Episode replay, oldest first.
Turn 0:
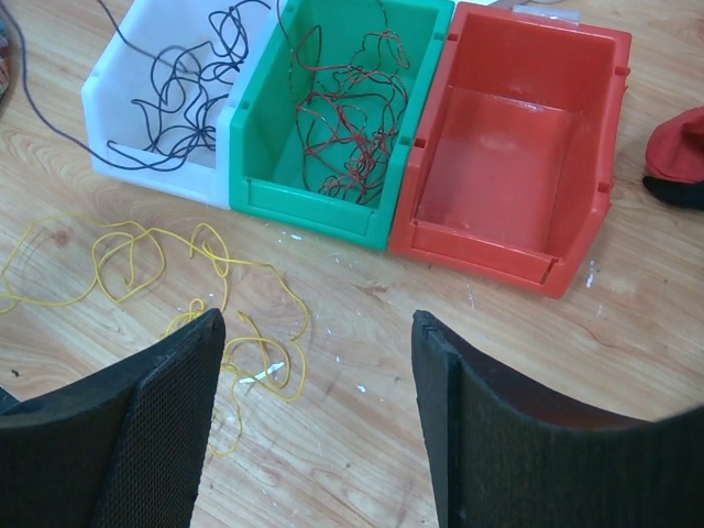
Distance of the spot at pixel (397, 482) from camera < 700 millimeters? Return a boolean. True
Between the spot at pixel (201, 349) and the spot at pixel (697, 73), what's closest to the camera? The spot at pixel (201, 349)
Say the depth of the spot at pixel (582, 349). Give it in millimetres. 330 millimeters
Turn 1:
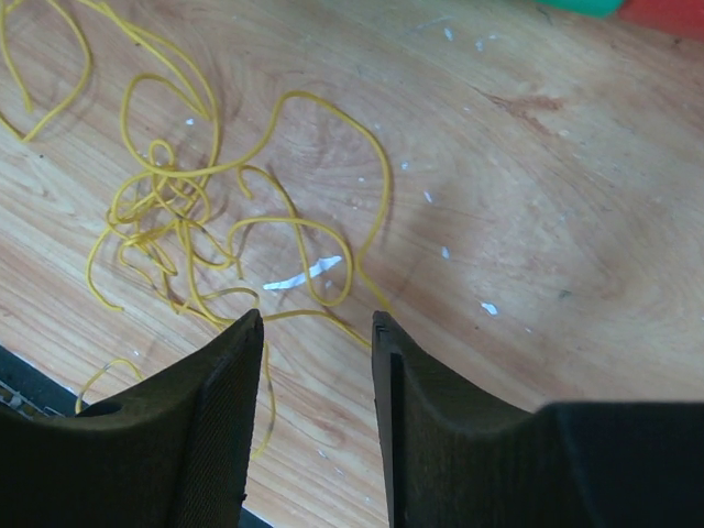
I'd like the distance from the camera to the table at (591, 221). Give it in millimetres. 163 millimeters
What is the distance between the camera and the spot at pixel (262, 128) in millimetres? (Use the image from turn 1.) 176 millimeters
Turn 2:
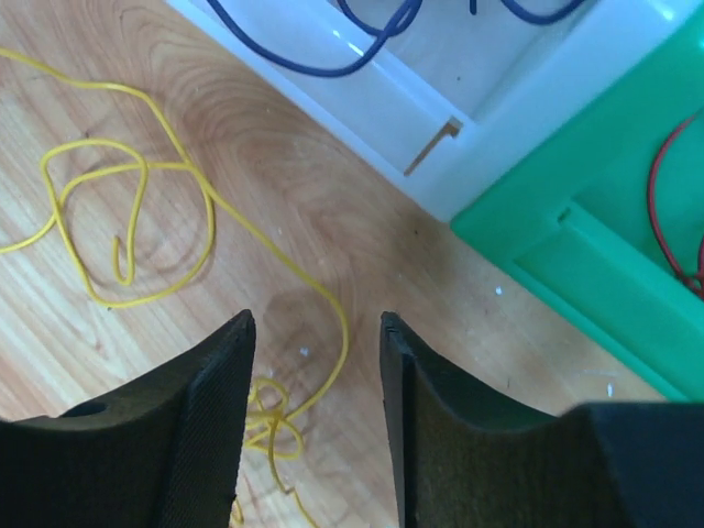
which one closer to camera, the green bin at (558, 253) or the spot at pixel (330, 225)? The green bin at (558, 253)
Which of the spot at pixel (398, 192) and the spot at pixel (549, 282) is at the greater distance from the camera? The spot at pixel (398, 192)
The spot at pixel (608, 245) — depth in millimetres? 102 millimeters
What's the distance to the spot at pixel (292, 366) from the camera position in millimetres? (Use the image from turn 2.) 161 millimeters
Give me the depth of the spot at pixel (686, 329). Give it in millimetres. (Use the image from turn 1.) 165 millimeters
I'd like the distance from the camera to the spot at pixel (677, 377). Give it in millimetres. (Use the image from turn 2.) 115 millimeters
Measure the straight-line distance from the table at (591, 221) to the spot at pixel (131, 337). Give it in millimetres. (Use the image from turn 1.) 189 millimeters
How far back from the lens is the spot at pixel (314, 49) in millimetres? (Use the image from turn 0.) 390 millimeters
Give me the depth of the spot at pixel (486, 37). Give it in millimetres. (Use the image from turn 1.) 157 millimeters
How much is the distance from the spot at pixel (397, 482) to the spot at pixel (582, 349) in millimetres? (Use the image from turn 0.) 155 millimeters
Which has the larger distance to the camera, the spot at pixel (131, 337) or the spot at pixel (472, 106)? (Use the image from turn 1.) The spot at pixel (131, 337)
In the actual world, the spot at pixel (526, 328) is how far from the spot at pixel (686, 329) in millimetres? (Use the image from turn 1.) 52 millimeters
